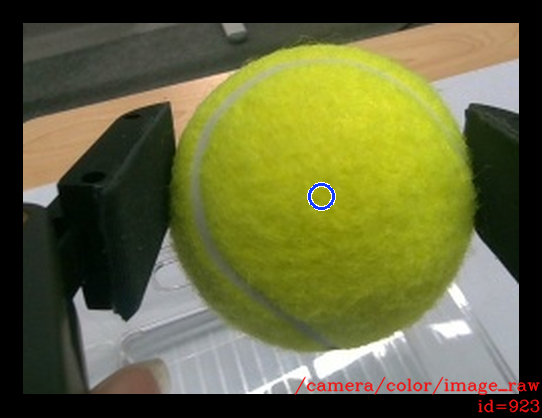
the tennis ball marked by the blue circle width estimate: 68 mm
